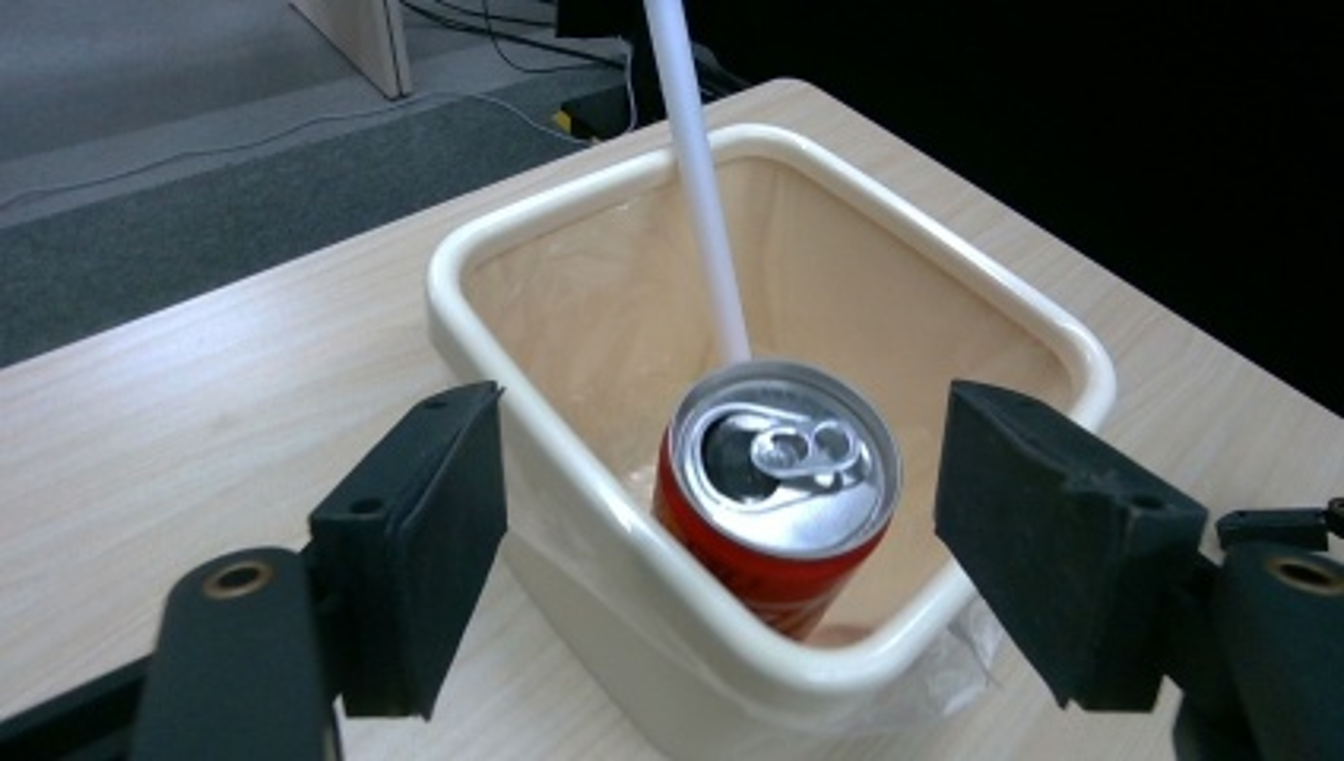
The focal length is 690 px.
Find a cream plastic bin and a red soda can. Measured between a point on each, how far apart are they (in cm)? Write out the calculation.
Cream plastic bin: pixel (524, 217), depth ~ 20.1 cm
Red soda can: pixel (778, 489), depth ~ 15.3 cm
Difference in the image plane ~ 9.8 cm
Depth difference = 20.1 - 15.3 = 4.8 cm
Distance = sqrt(difference in the image plane**2 + depth difference**2) = sqrt(9.8**2 + 4.8**2) = 10.9 cm
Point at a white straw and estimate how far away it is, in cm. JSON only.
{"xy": [698, 175], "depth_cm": 22.8}
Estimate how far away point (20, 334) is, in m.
1.059
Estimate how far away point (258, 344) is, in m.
0.342
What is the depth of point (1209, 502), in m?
0.365
